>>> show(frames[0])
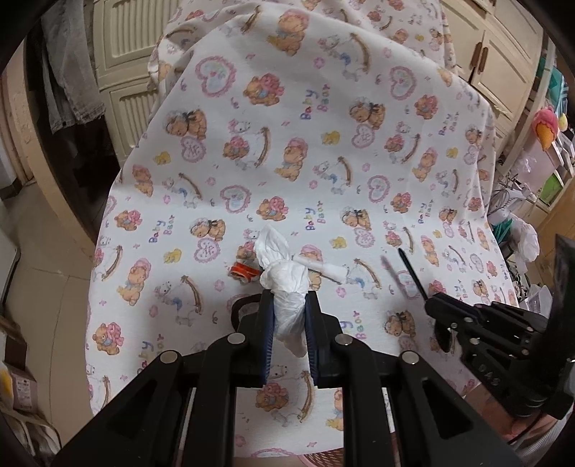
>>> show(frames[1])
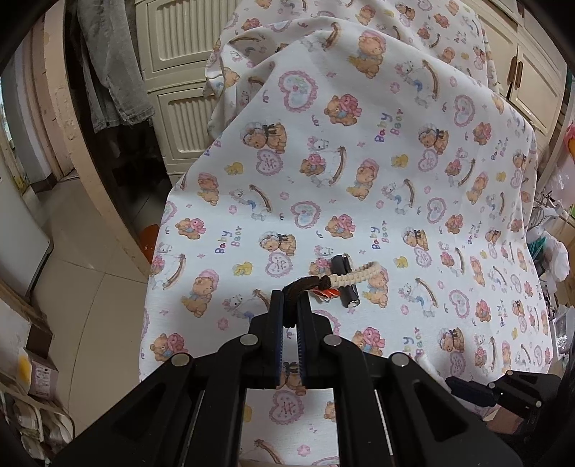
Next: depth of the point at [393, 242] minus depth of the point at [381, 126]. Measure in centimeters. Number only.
6.5
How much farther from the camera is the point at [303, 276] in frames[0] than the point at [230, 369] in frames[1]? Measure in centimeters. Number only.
5.7
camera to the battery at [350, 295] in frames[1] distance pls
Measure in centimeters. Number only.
18.2
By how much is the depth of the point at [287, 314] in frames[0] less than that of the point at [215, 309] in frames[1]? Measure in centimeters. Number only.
6.5
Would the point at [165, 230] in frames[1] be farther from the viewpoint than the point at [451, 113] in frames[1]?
yep
